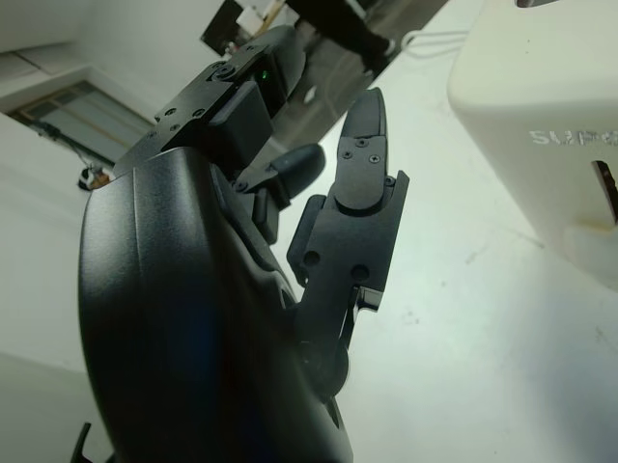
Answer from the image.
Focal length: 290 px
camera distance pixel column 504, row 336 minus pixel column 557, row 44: 94 millimetres
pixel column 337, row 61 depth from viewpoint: 2191 millimetres
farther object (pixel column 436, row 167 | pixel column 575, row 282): Pixel column 436, row 167
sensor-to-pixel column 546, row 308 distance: 175 millimetres
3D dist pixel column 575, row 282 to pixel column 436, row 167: 150 millimetres
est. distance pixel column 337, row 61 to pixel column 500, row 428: 2449 millimetres
